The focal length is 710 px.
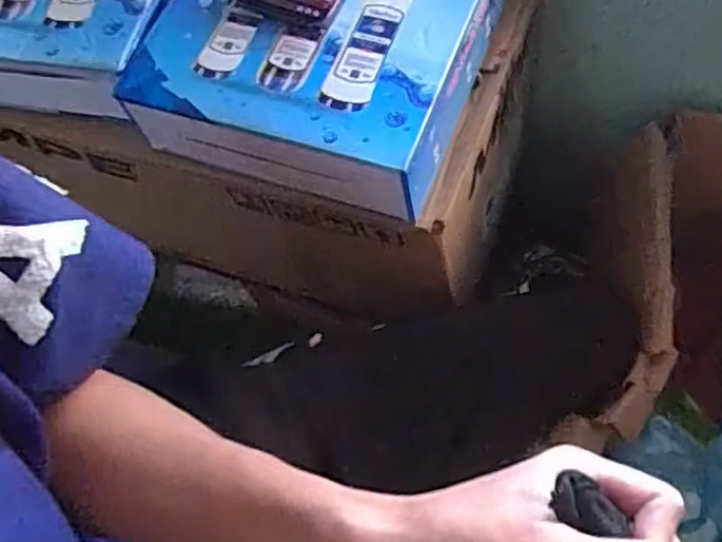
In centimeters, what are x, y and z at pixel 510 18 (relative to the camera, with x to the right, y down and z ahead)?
(13.0, -22.0, 58.5)

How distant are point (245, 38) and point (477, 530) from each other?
38.0 centimetres

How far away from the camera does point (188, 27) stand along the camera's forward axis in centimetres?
52.7

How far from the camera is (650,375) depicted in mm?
610

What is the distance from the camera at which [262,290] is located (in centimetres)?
80.4

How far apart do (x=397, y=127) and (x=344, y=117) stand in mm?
38

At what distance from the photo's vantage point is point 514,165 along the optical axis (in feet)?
2.257

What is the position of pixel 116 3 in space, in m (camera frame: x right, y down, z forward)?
(-0.180, -0.202, 0.546)

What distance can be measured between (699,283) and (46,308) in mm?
809

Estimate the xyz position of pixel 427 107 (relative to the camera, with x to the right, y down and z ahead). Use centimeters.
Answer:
(4.5, -11.0, 46.3)

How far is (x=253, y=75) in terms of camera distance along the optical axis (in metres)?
0.498

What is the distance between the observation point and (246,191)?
0.577m

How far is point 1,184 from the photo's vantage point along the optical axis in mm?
314

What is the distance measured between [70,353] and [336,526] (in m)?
0.167

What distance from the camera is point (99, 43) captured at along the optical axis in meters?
0.528

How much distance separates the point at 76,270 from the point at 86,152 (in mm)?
297

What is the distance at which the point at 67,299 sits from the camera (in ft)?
1.177
